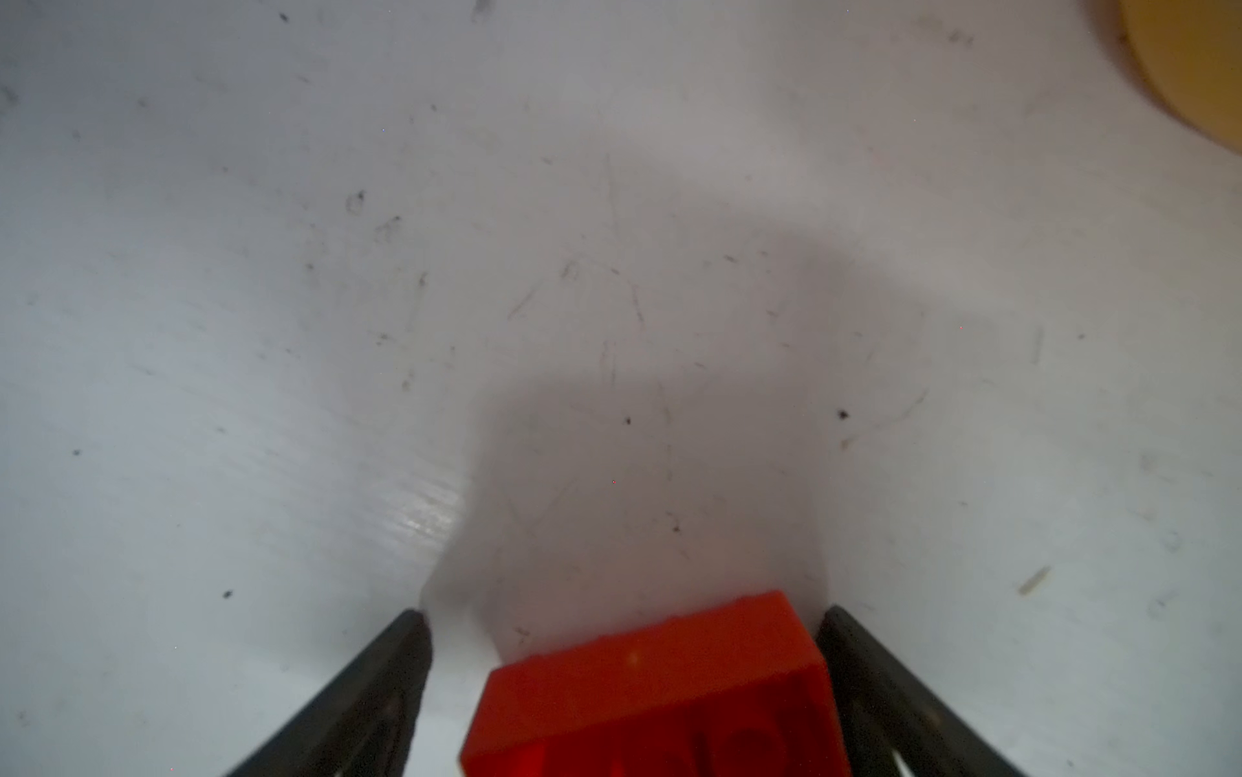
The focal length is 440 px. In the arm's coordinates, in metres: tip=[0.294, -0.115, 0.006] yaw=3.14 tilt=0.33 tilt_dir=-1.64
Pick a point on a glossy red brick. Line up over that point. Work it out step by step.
Glossy red brick: at (658, 693)
Where the gripper would land: (615, 631)
Error right in the image ≈ 0.007 m
Error up in the image ≈ 0.002 m
Image right, in the arm's axes = (cos(yaw), sin(yaw)) = (cos(3.14), sin(3.14)) = (-1.000, 0.002)
Image up, in the arm's axes = (-sin(yaw), cos(yaw)) = (-0.002, -1.000)
Move = error right * image right + error up * image up = 0.007 * (-1.000, 0.002) + 0.002 * (-0.002, -1.000) = (-0.007, -0.002) m
New position = tip + move = (0.294, -0.115) + (-0.007, -0.002) = (0.287, -0.117) m
Length of the move = sqrt((-0.007)^2 + (-0.002)^2) = 0.007 m
Lined up already (within 0.02 m)? 0.007 < 0.02, so yes
